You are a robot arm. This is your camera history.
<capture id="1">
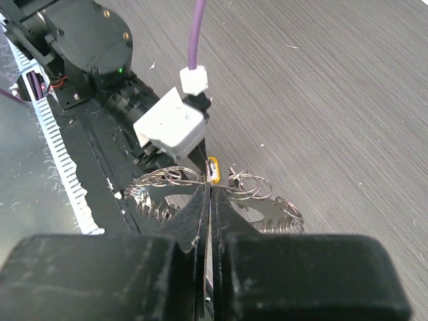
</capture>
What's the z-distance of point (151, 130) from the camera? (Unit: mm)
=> 217 mm
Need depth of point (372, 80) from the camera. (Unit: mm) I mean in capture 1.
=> 504 mm
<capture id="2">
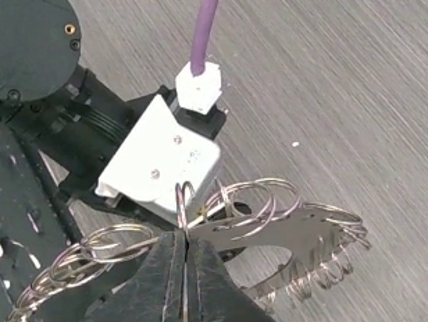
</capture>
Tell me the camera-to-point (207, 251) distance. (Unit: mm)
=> 128 mm
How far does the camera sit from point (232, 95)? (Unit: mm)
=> 479 mm
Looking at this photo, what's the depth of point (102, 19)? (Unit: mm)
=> 513 mm
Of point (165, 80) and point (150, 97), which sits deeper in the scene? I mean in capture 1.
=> point (165, 80)
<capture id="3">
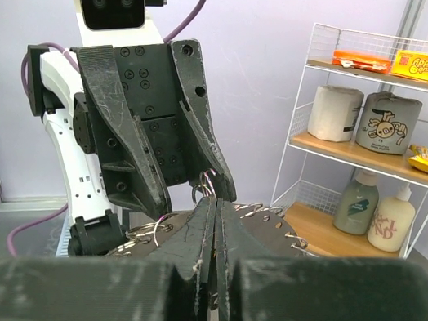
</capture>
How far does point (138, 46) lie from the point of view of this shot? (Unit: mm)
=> 213 mm
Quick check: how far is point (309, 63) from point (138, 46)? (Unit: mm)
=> 484 mm
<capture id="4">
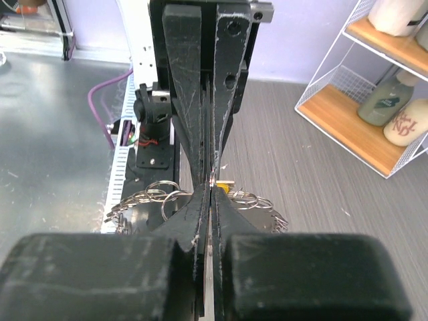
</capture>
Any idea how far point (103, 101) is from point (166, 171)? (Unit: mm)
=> 253 mm
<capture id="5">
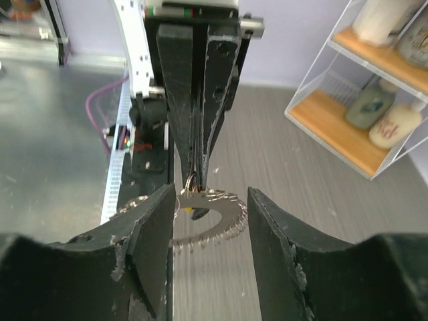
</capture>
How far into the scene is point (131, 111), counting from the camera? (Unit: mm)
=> 523 mm
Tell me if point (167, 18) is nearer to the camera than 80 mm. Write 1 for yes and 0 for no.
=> 0
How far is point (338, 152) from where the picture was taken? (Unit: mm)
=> 719 mm
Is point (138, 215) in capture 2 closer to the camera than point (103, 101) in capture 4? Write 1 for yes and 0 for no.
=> 1
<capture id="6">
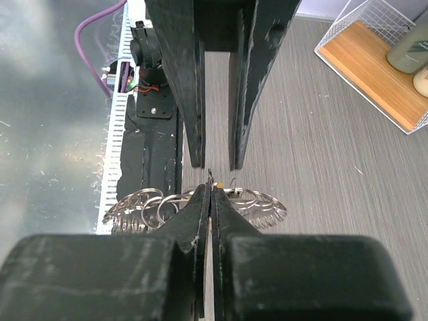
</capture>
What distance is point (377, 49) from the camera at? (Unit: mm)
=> 675 mm
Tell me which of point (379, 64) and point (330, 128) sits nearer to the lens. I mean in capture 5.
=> point (379, 64)
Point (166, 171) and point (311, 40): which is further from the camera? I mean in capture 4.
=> point (311, 40)
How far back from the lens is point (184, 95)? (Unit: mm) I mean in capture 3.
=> 208 mm
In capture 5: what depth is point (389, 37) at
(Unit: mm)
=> 581 mm
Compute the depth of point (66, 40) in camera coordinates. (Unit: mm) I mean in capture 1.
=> 198 mm
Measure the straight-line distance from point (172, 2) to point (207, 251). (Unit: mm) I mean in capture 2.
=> 430 mm
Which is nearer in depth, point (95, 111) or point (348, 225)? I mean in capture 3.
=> point (95, 111)
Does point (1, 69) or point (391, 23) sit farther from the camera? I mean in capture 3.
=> point (391, 23)
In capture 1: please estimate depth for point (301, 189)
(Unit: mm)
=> 426 mm
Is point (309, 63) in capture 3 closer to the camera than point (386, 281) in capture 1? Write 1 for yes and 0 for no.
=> 0
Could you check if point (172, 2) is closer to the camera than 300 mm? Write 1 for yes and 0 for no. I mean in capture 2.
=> 0
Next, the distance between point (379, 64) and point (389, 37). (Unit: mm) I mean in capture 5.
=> 89 mm
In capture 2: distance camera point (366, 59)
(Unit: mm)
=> 495 mm
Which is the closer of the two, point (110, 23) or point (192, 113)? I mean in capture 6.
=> point (192, 113)
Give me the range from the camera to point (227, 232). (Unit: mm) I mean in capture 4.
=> 82 mm
